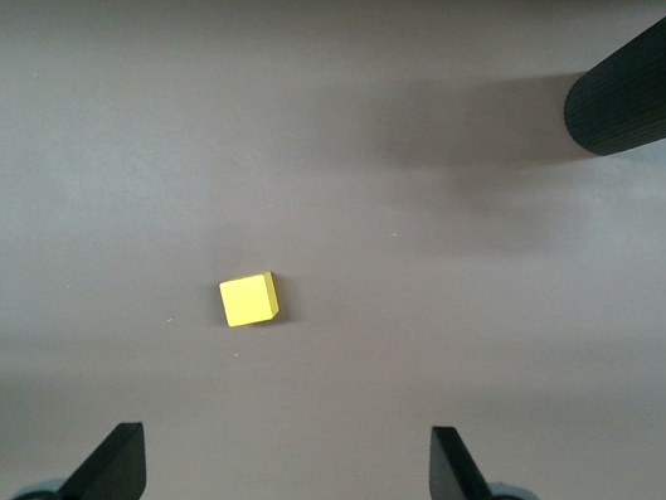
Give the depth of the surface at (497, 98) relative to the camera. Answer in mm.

I'd estimate 552 millimeters.

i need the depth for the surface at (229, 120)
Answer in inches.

I'd estimate 22.3 inches.

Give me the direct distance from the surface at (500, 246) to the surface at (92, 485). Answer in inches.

roughly 20.1 inches

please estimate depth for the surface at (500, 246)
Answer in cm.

The camera is 55.6 centimeters from the surface at (500, 246).

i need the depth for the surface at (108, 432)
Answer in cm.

Roughly 58.3 centimeters.

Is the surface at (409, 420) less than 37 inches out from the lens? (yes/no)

yes

